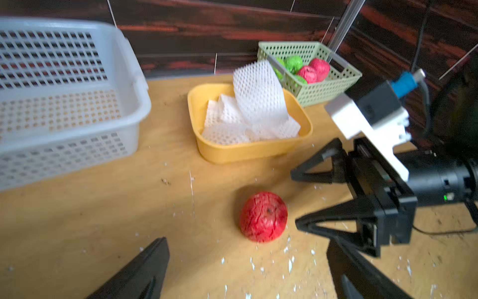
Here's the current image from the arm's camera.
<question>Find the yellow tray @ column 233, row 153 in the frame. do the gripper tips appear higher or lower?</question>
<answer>lower</answer>
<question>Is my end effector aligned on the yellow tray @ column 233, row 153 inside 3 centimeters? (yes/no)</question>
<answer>no</answer>
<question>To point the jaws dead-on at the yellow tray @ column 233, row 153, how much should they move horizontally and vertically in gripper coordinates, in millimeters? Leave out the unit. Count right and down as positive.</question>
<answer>(-21, 50)</answer>
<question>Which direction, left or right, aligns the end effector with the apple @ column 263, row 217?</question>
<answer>right</answer>
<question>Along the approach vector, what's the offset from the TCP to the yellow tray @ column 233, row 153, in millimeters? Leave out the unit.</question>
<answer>204</answer>
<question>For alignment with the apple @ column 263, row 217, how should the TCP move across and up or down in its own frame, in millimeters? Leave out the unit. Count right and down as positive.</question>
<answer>(25, 88)</answer>
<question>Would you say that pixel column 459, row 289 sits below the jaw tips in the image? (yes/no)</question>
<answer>yes</answer>
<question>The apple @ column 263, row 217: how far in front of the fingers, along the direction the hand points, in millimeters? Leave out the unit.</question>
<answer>102</answer>
